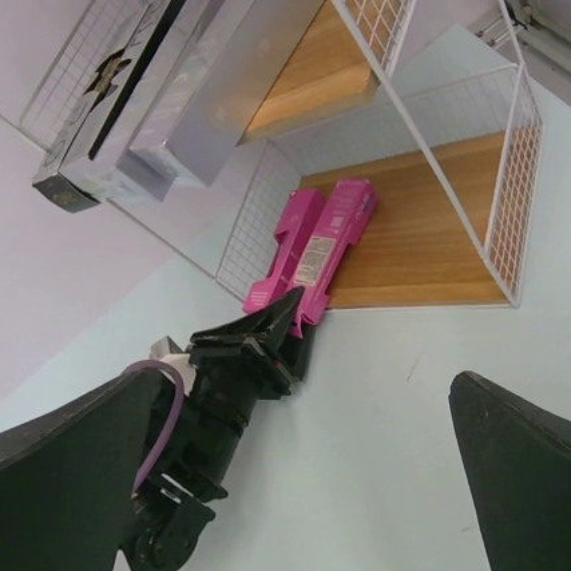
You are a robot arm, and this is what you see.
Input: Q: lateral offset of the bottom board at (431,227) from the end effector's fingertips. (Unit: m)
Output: right: 0.125
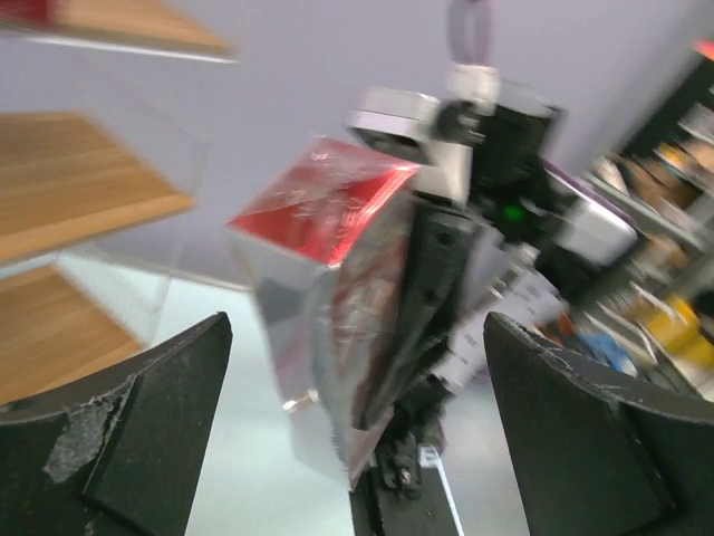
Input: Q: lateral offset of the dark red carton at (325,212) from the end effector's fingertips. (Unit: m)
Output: left: 0.010
